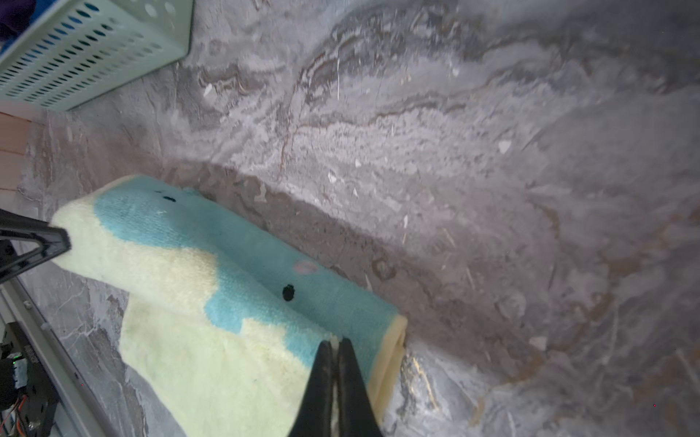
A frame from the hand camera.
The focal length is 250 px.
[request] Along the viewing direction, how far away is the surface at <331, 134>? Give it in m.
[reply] About 0.16 m.
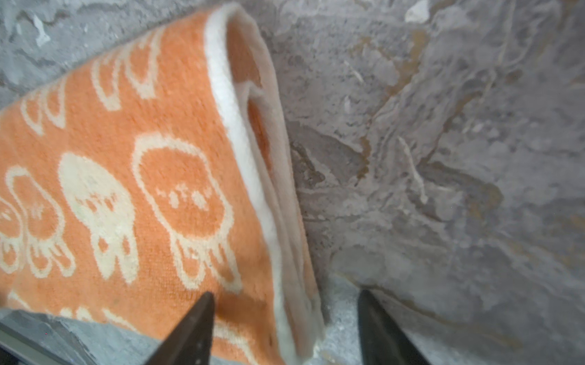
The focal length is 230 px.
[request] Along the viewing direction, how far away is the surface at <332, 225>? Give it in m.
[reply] About 0.09 m.
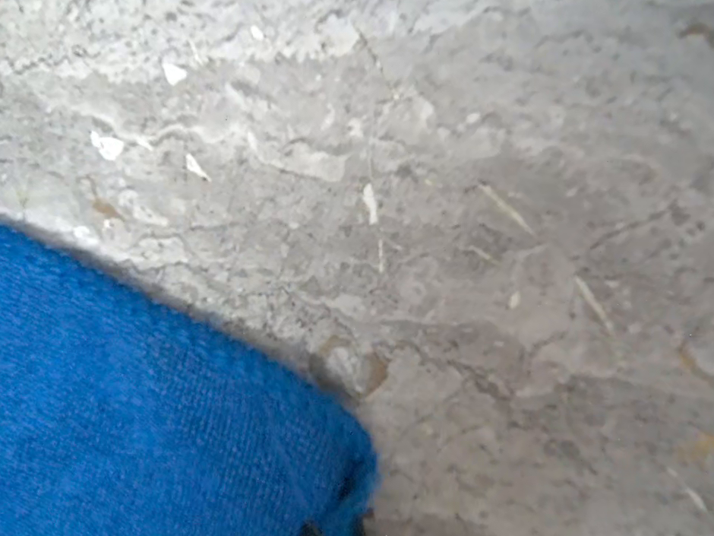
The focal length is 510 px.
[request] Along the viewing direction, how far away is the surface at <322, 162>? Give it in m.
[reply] About 0.09 m.
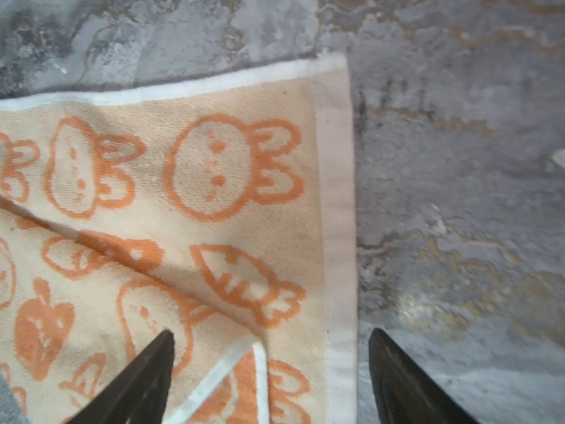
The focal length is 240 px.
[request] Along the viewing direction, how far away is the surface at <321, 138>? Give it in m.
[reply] About 0.11 m.
